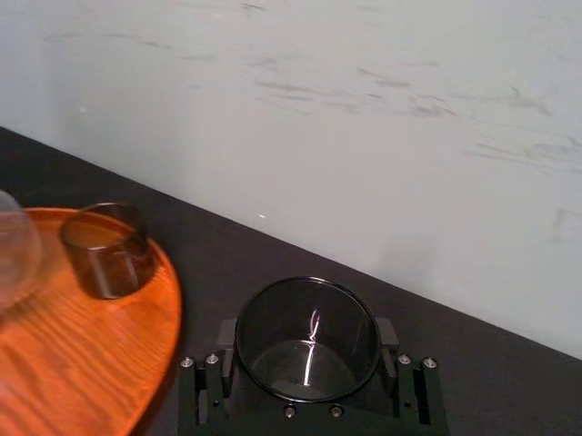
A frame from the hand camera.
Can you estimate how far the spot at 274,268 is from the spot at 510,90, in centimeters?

25.5 centimeters

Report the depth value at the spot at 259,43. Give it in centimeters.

32.4 centimeters

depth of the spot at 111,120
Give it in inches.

18.7 inches

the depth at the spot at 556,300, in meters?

0.305 meters

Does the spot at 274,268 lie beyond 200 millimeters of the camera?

yes

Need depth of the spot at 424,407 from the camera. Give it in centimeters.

14.0 centimeters

